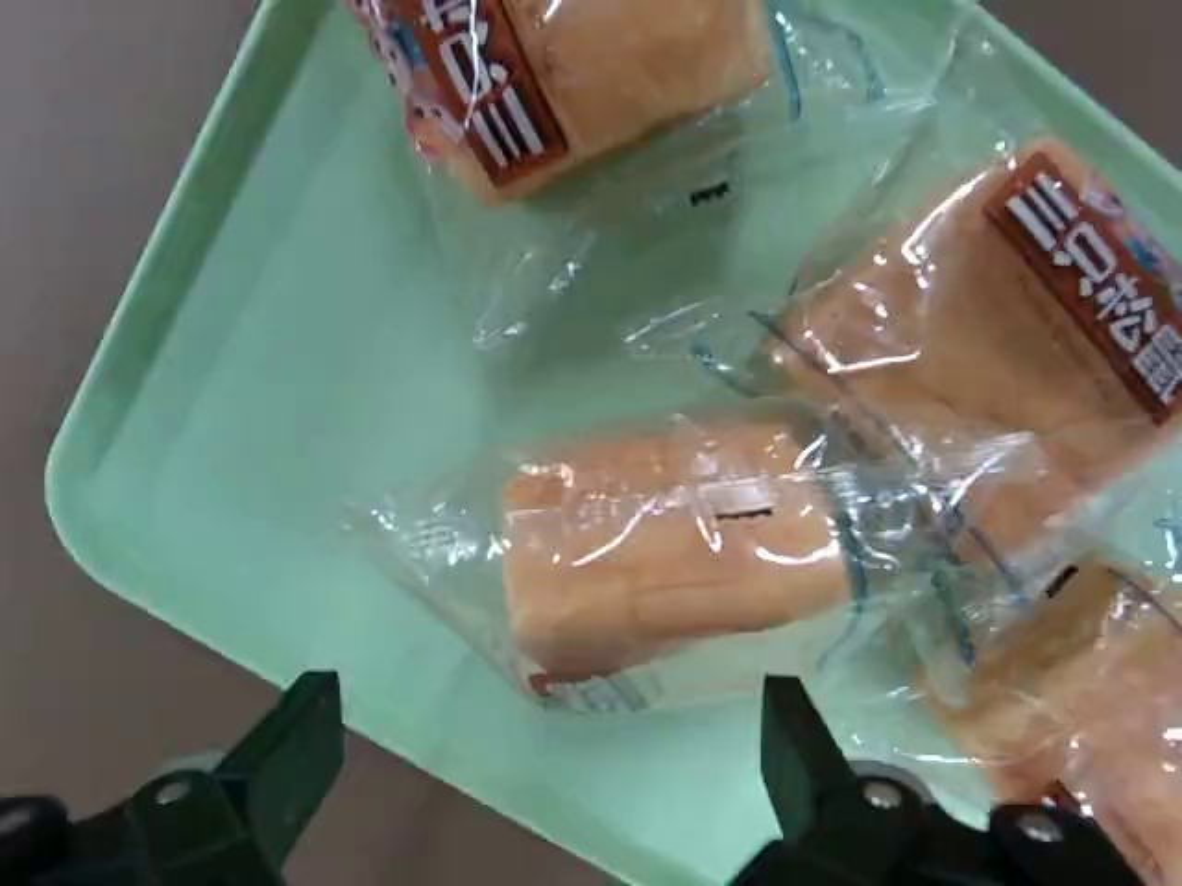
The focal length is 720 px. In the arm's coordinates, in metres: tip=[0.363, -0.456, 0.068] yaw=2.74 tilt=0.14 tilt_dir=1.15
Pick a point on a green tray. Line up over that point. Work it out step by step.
Green tray: pixel (285, 370)
Spot straight below the gripper: (559, 663)
Offset right in the picture ≈ -0.081 m
Offset up in the picture ≈ 0.060 m
Picture right, in the arm's axes = (cos(yaw), sin(yaw)) = (cos(2.74), sin(2.74)) = (-0.920, 0.391)
Picture up, in the arm's axes = (-sin(yaw), cos(yaw)) = (-0.391, -0.920)
Move = offset right * picture right + offset up * picture up = -0.081 * (-0.920, 0.391) + 0.060 * (-0.391, -0.920) = (0.051, -0.087) m
New position = tip + move = (0.363, -0.456) + (0.051, -0.087) = (0.414, -0.543) m
Length of the move = sqrt(0.051^2 + (-0.087)^2) = 0.101 m
Lined up already (within 0.02 m)? 0.101 >= 0.02, so no
